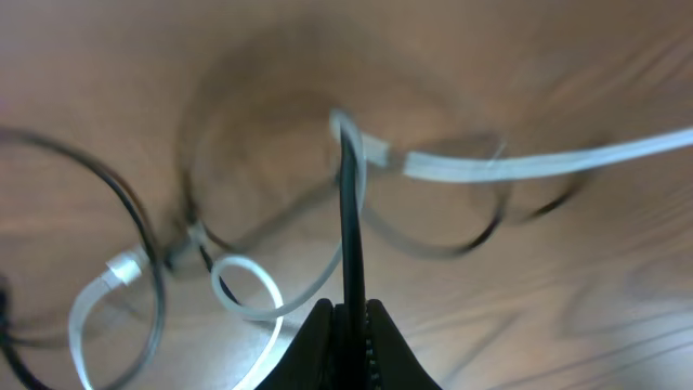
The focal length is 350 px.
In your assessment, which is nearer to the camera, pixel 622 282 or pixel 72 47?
pixel 72 47

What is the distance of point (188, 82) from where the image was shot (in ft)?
1.001

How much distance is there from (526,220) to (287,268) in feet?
0.787

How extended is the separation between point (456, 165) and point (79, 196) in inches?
12.95

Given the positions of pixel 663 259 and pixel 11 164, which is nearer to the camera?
pixel 11 164

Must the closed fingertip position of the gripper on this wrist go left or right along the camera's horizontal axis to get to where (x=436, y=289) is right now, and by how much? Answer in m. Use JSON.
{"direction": "right", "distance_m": 0.082}

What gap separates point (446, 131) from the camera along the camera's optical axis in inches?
13.64

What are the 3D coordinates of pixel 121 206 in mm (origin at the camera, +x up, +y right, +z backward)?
(-9, -185, -284)

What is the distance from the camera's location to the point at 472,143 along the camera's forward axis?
1.150ft

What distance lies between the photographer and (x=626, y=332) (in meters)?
0.359

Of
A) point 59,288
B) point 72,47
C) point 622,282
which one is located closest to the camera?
point 59,288

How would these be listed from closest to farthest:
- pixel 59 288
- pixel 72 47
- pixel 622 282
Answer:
pixel 59 288 → pixel 72 47 → pixel 622 282

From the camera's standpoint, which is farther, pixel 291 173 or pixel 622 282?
pixel 622 282

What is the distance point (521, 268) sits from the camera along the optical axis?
345 mm

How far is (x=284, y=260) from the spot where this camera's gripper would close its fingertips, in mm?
216

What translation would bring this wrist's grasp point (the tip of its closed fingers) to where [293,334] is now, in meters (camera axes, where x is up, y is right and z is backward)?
(-0.084, -0.046, -0.203)

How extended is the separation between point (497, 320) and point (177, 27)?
0.398m

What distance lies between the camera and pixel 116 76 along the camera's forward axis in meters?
0.294

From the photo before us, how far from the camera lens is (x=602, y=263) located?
363 millimetres

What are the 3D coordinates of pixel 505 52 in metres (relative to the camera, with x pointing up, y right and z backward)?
(0.152, 0.165, -0.371)

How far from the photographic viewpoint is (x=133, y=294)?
0.278m

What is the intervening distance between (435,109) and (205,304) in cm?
27.5

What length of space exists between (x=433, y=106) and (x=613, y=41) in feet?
0.799

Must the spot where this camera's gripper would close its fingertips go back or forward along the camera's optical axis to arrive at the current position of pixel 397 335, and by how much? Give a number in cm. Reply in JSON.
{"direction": "back", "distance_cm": 2.3}

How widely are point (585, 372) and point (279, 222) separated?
333mm

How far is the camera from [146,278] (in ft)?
0.922

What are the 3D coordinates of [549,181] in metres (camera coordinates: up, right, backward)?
(0.015, 0.208, -0.363)
